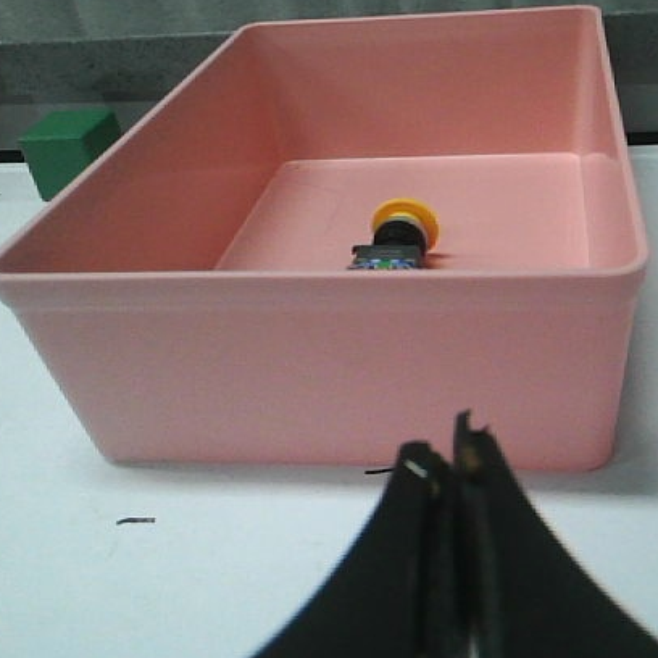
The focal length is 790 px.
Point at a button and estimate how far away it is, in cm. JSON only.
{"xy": [394, 236], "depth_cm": 42.5}
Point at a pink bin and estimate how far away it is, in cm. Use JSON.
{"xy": [326, 350], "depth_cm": 29.1}
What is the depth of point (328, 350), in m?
0.291
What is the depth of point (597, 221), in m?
0.403
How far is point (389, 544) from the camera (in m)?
0.084
